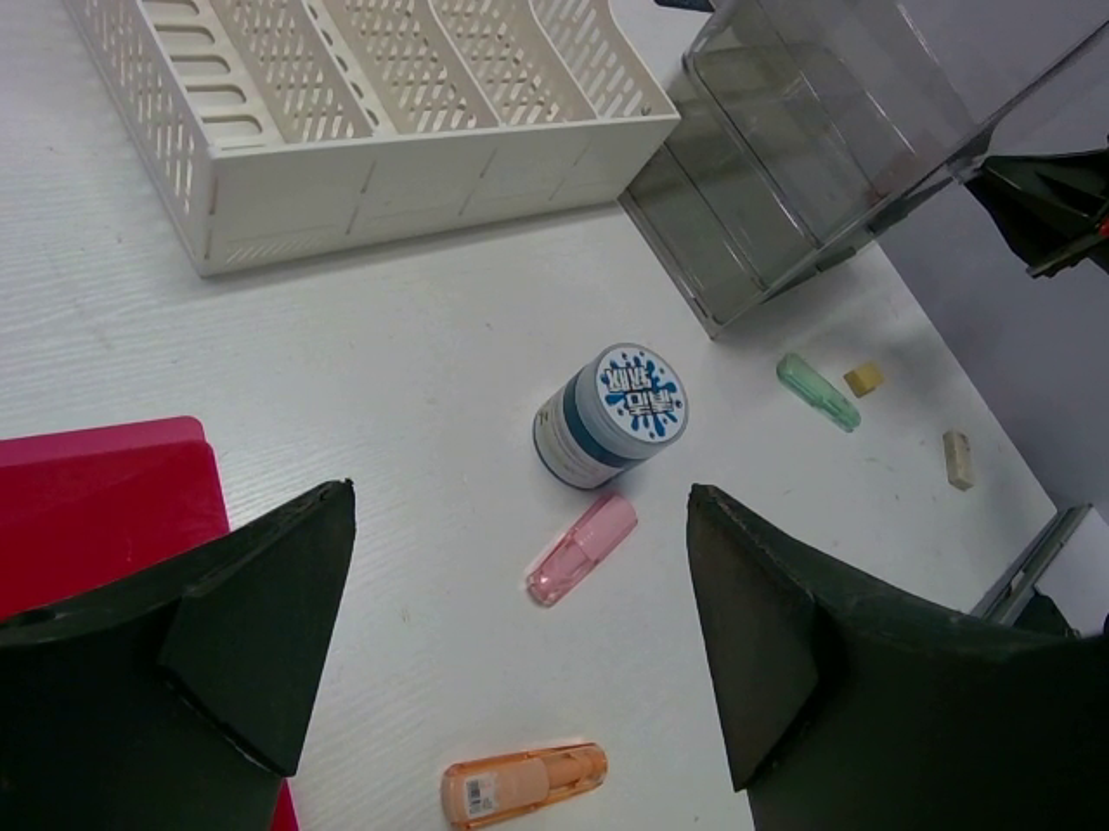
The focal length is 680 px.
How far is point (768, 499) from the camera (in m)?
0.489
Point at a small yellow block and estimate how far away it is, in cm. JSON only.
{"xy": [863, 380], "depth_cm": 59.0}
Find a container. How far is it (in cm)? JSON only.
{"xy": [617, 414], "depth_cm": 36.0}
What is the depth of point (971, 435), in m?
0.656
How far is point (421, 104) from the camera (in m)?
0.479
